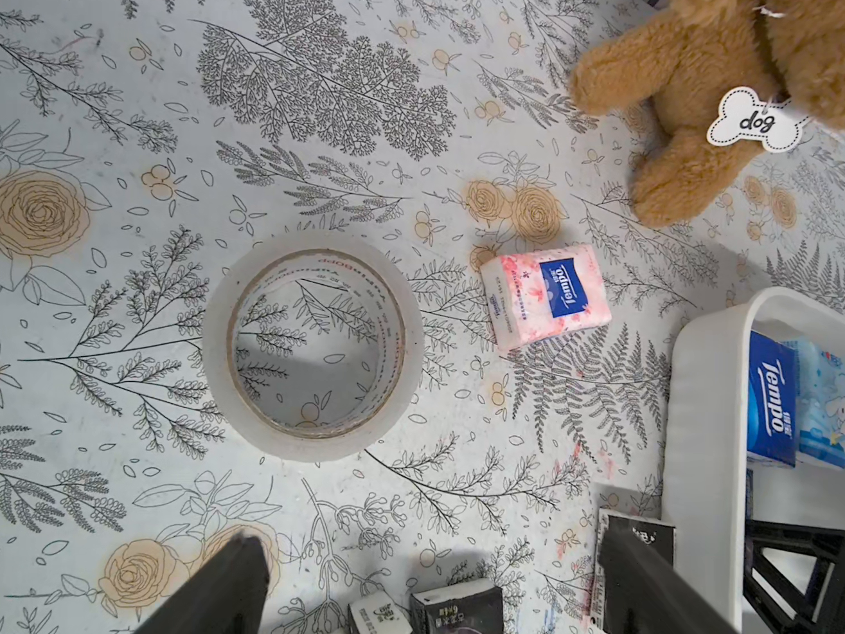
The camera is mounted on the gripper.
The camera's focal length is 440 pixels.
Q: If the image were rotated by 180 degrees, would the tape roll lie to the right or left of the pink packet at pixel x=543, y=286?
A: right
Q: Suppose the pink packet at pixel x=543, y=286 stays put and the tape roll is blown away from it. Would the tape roll drift to the right in the photo?
A: no
